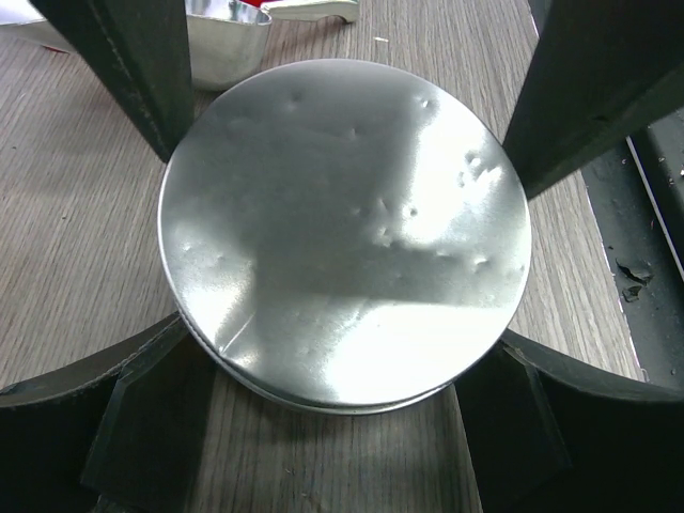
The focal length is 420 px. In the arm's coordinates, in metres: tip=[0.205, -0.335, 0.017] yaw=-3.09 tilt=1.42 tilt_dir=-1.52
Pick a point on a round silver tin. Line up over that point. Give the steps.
Round silver tin: at (342, 235)
Spot straight below the gripper: (333, 310)
Error right in the picture ≈ 0.002 m
Error up in the picture ≈ -0.011 m, ignoring height (the point only appears above the landing spot because of the viewpoint)
Picture right, in the arm's axes = (cos(yaw), sin(yaw)) = (cos(-3.09), sin(-3.09)) = (-0.999, -0.052)
Picture up, in the arm's axes = (-sin(yaw), cos(yaw)) = (0.052, -0.999)
Move = error right · picture right + error up · picture up = 0.002 · (-0.999, -0.052) + (-0.011) · (0.052, -0.999) = (-0.003, 0.011) m
Goal = tip + move = (0.205, -0.335) + (-0.003, 0.011) = (0.202, -0.324) m
Distance to move = √((-0.003)² + 0.011²) = 0.011 m
Already lined up (within 0.02 m)? 0.011 < 0.02, so yes
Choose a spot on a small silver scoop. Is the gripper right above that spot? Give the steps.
Small silver scoop: at (230, 39)
Spot straight below the gripper: (333, 310)
Error right in the picture ≈ -0.044 m
Error up in the picture ≈ 0.110 m
Picture right, in the arm's axes = (cos(yaw), sin(yaw)) = (cos(-3.09), sin(-3.09)) = (-0.999, -0.052)
Picture up, in the arm's axes = (-sin(yaw), cos(yaw)) = (0.052, -0.999)
Move = error right · picture right + error up · picture up = -0.044 · (-0.999, -0.052) + 0.110 · (0.052, -0.999) = (0.050, -0.108) m
Goal = tip + move = (0.205, -0.335) + (0.050, -0.108) = (0.255, -0.443) m
Distance to move = √(0.050² + (-0.108)²) = 0.119 m
Lined up (within 0.02 m)? 0.119 ≥ 0.02, so no
